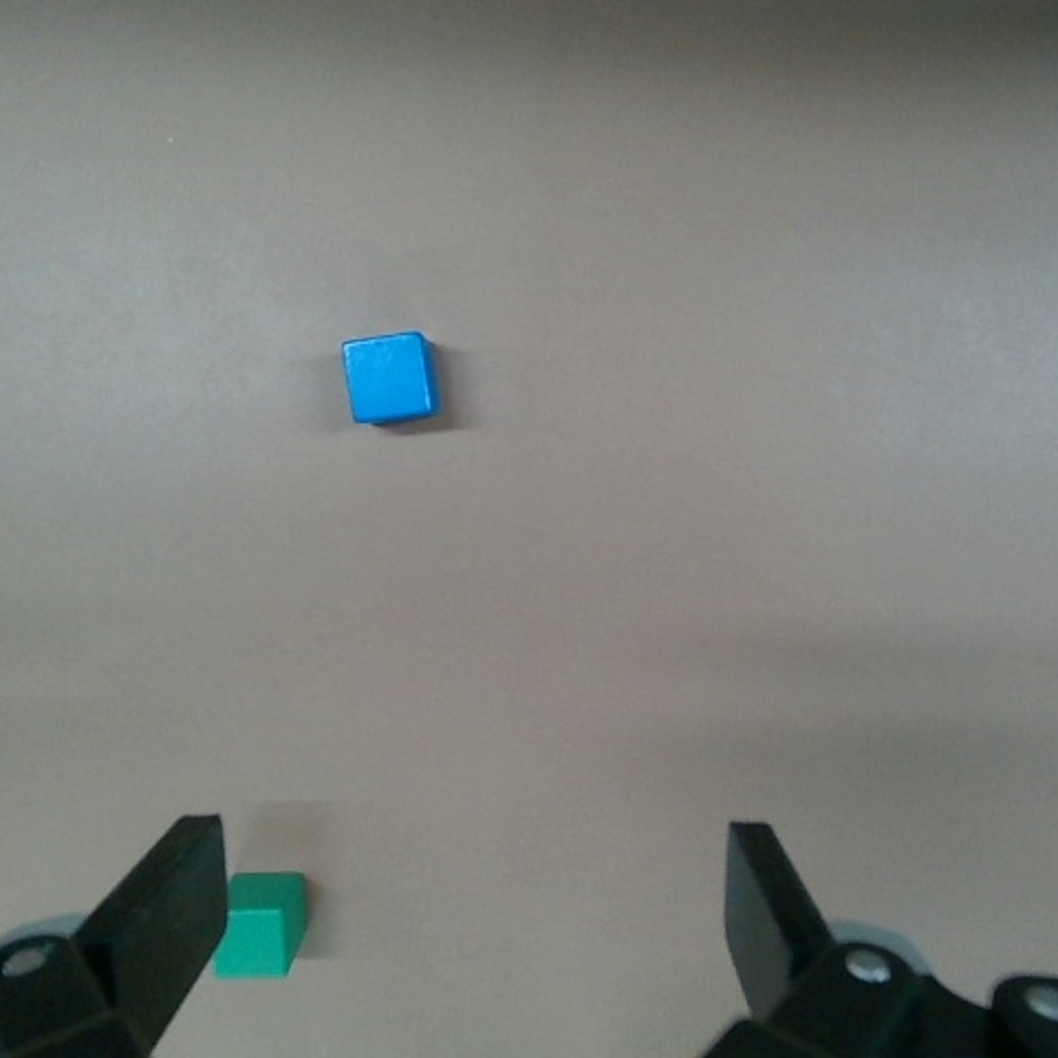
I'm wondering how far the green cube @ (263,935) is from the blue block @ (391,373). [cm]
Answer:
37.6 cm.
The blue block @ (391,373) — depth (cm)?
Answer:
52.1 cm.
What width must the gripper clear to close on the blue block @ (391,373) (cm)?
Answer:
5.2 cm.
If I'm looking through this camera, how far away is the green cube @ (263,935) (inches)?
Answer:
22.0 in.
